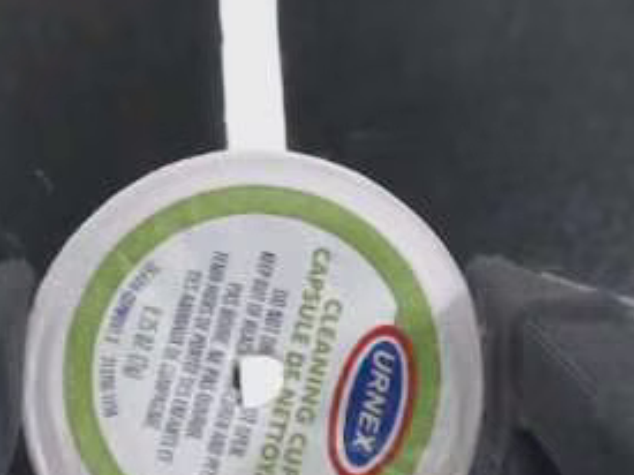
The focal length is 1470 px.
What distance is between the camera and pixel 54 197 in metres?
0.229

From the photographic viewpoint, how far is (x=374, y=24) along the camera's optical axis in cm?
23.4

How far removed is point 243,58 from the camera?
23.3 centimetres

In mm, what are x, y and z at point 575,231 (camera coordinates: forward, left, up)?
(227, -39, 1)

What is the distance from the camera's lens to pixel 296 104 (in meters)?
0.231

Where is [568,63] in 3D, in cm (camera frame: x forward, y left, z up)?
(23.2, -3.9, 2.7)

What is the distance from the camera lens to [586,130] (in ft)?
0.754

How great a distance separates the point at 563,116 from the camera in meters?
0.230

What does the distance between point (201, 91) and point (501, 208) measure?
5.0 centimetres

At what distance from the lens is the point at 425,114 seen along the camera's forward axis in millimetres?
231

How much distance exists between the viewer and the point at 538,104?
231 mm

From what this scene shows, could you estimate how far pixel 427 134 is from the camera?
230mm

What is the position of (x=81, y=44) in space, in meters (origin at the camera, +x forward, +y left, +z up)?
(0.234, 0.038, 0.031)
